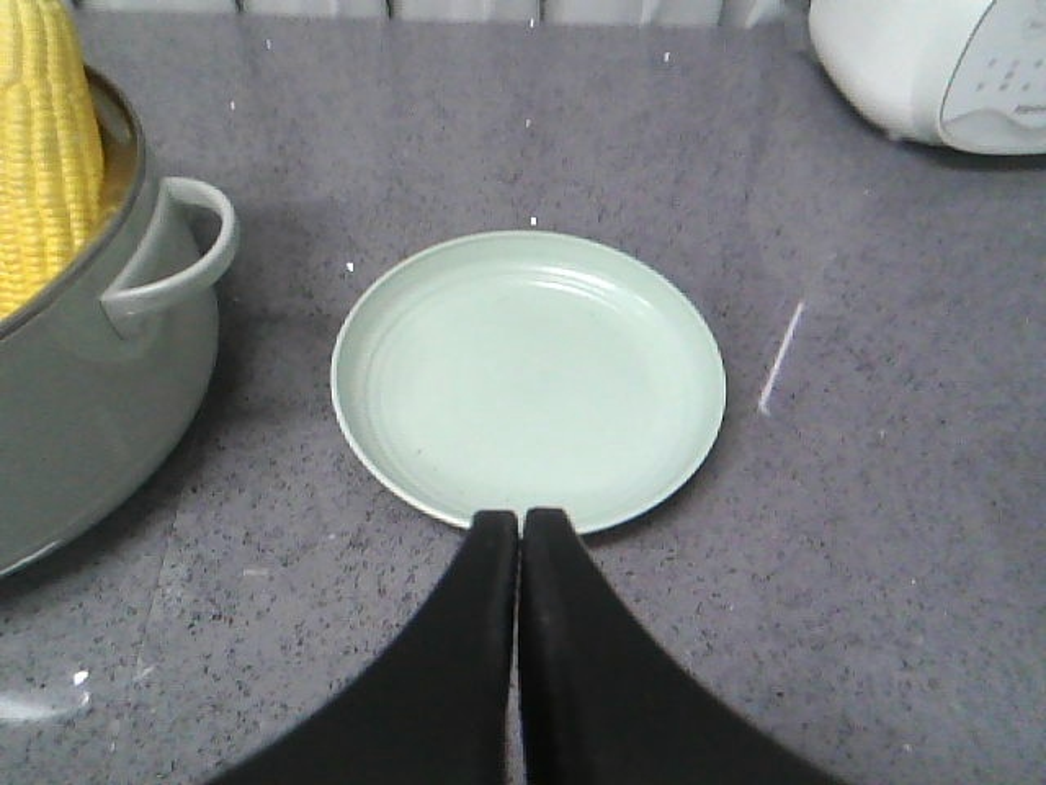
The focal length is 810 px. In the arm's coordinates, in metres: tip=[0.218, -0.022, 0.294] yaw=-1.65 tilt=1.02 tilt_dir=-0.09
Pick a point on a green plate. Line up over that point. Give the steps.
Green plate: pixel (531, 362)
Where the gripper would land: below the image
Offset right in the image ≈ 0.014 m
Offset up in the image ≈ 0.221 m
Image right, in the arm's axes = (cos(yaw), sin(yaw)) = (cos(-1.65), sin(-1.65)) = (-0.079, -0.997)
Image up, in the arm's axes = (-sin(yaw), cos(yaw)) = (0.997, -0.079)
Move = offset right × image right + offset up × image up = 0.014 × (-0.079, -0.997) + 0.221 × (0.997, -0.079) = (0.219, -0.031) m
Target = tip + move = (0.218, -0.022) + (0.219, -0.031) = (0.437, -0.053) m
Distance to move = √(0.219² + (-0.031)²) = 0.221 m
Lined up before moving (within 0.02 m)? 0.221 ≥ 0.02, so no
